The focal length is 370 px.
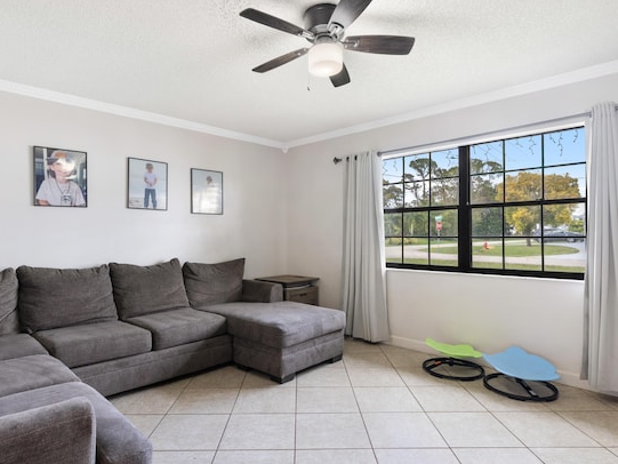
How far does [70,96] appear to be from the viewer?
3.32 metres

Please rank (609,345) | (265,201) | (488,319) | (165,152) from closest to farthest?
(609,345)
(488,319)
(165,152)
(265,201)

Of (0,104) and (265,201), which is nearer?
(0,104)

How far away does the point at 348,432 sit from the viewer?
2.29m

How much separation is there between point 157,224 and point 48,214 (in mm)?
965

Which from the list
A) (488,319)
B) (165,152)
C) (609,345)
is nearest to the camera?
(609,345)

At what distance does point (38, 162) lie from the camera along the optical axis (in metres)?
3.19

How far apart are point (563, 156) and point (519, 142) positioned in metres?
0.37

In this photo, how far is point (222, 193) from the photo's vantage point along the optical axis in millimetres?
4513

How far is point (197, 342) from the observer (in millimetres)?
3190

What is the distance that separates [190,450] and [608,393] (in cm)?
296

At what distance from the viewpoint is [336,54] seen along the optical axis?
2091 millimetres

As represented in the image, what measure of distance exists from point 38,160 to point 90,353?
1.75 meters

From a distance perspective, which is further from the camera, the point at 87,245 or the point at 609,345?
the point at 87,245

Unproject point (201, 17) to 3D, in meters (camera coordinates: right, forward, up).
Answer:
(-0.62, 2.15, 1.23)

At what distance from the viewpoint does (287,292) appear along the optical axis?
4.25 meters

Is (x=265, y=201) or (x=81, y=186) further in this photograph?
(x=265, y=201)

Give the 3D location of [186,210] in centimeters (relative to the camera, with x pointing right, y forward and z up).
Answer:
(-137, 419, 24)

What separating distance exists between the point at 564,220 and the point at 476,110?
1217 millimetres

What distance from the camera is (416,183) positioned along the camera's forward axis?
401 centimetres

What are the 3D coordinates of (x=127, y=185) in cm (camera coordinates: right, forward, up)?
(-182, 373, 46)

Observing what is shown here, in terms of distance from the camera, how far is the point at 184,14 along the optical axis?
6.94 feet

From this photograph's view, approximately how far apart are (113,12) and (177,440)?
97.9 inches
